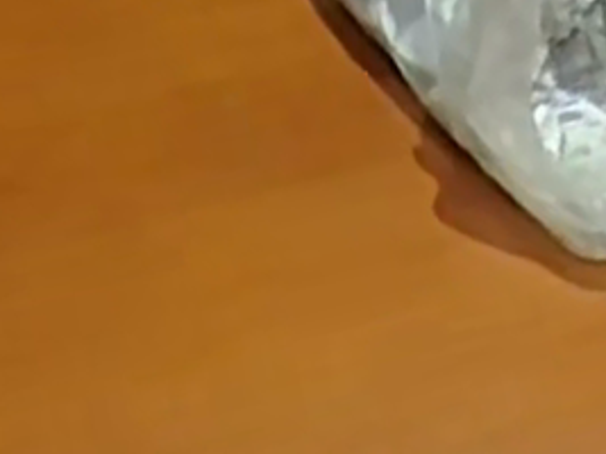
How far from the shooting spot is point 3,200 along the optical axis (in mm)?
645

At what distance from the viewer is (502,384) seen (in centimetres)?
58.9

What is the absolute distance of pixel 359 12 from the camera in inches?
26.92

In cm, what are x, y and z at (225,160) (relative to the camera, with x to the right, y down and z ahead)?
(-3.1, -2.7, 66.0)

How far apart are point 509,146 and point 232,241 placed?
0.369ft

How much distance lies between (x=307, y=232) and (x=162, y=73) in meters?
0.104

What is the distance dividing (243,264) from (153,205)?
0.045 metres

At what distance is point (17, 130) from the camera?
0.669 meters

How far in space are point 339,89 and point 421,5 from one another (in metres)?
0.048

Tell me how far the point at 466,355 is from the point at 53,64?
0.222m

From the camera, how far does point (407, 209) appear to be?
0.646 m

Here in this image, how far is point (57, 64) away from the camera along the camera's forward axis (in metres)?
0.693

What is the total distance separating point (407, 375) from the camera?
0.596 metres

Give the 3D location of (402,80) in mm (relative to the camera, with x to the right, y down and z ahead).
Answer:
(41, -61, 678)

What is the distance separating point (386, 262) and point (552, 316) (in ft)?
0.221

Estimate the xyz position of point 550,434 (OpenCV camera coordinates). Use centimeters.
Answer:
(8.6, 7.2, 57.6)

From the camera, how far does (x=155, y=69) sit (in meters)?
0.692

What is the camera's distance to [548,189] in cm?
61.8
